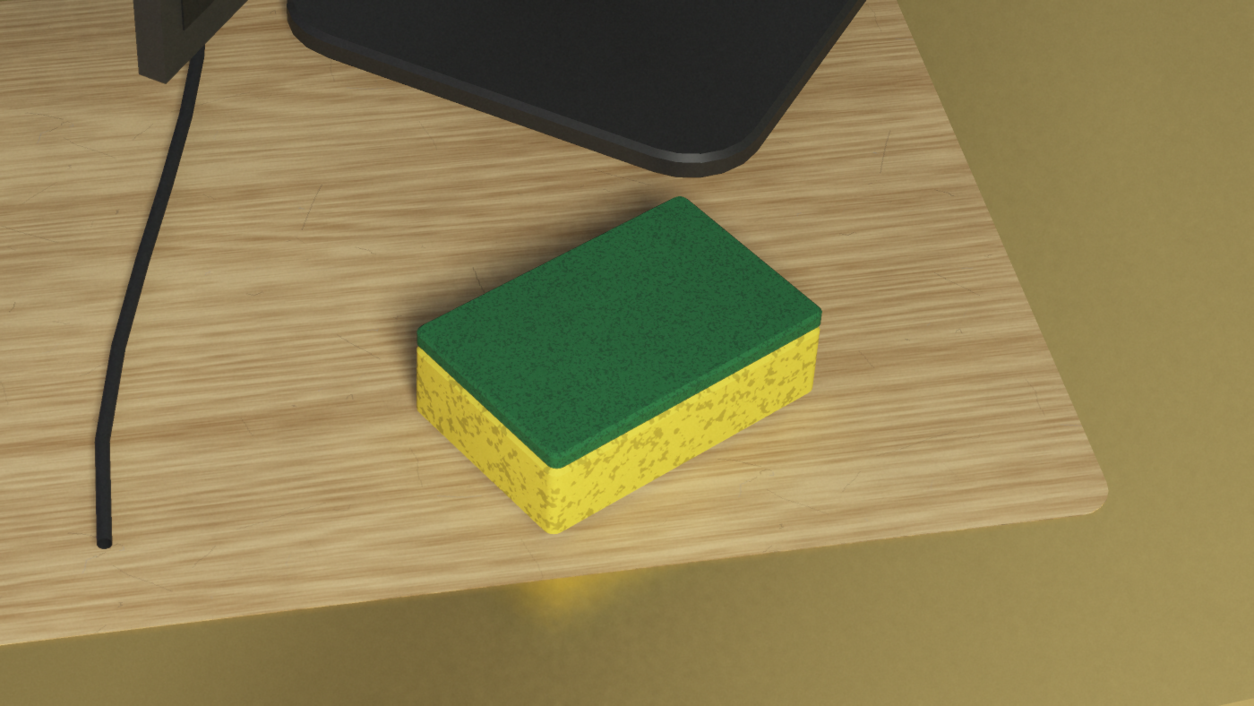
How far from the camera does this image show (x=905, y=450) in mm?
895

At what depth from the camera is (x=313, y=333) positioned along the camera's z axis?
36.16 inches

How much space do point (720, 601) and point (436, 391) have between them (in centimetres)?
10.3

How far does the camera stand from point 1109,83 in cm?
102.5

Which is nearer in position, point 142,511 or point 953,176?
point 142,511

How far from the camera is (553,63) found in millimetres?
1002

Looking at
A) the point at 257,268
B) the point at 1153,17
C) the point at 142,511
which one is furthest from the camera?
the point at 1153,17

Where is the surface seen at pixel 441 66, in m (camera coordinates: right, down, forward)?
(-0.060, -0.093, 0.997)

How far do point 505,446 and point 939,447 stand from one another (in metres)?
0.13

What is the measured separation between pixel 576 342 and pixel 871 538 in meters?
0.10

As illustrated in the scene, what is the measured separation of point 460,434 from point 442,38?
0.595 feet

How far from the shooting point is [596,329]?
0.88m

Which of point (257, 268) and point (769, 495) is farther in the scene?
point (257, 268)

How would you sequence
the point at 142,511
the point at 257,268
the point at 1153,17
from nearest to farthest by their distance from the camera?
the point at 142,511
the point at 257,268
the point at 1153,17

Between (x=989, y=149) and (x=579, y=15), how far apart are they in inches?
5.62

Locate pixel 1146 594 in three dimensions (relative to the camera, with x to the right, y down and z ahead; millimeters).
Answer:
(145, 67, 859)

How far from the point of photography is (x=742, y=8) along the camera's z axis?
1.03m

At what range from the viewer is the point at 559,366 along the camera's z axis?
0.86m

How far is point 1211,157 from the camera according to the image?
1.00 meters

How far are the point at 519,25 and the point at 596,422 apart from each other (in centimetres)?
21.0

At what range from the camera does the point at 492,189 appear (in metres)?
0.97

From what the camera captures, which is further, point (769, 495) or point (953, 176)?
point (953, 176)

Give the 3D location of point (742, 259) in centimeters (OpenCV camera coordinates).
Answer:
(3.4, -2.7, 90.2)
